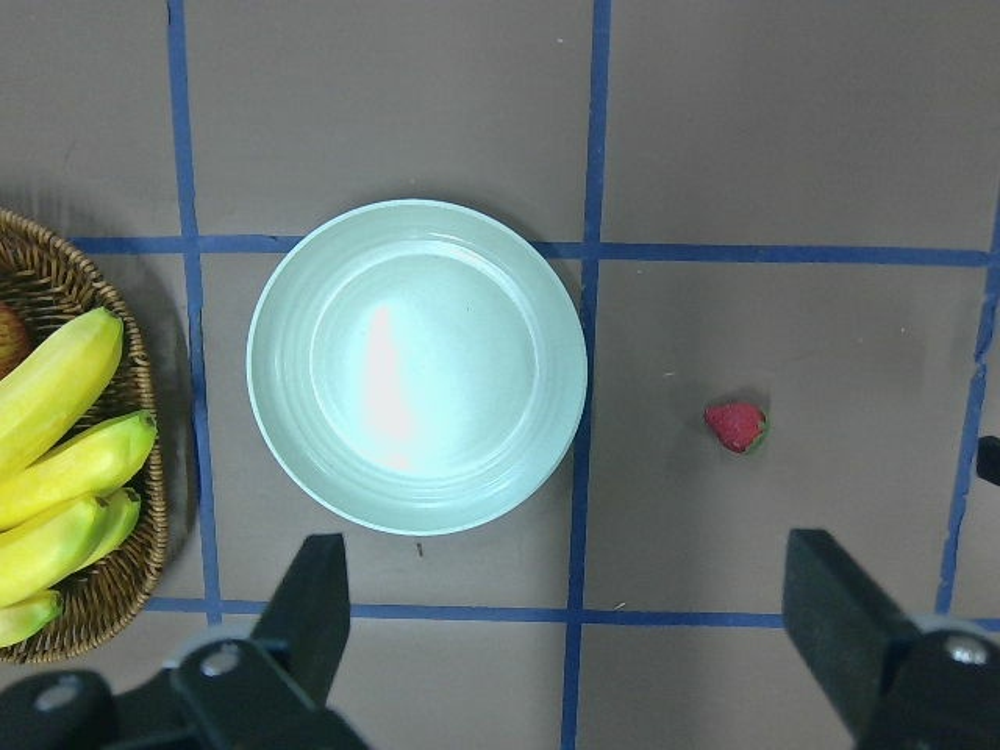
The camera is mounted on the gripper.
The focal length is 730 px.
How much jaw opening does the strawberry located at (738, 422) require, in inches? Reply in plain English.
The width across the strawberry located at (738, 422) works out to 1.3 inches.
